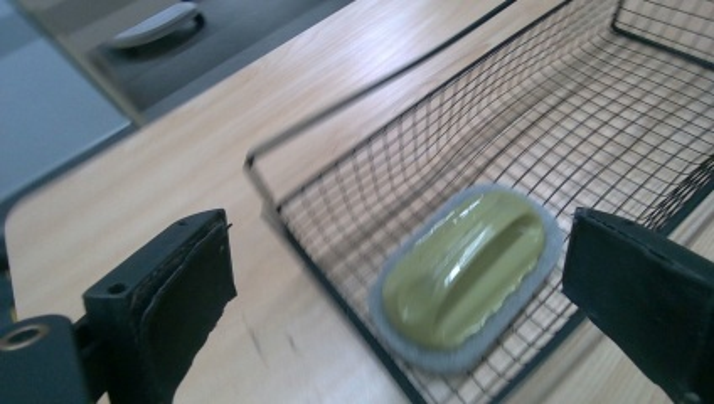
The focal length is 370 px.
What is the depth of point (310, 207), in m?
0.301
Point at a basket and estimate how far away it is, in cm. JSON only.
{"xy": [571, 120], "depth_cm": 29.9}
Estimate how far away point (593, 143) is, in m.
0.284
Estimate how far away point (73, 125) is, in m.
1.178
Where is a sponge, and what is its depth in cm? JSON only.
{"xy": [462, 276], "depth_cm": 20.5}
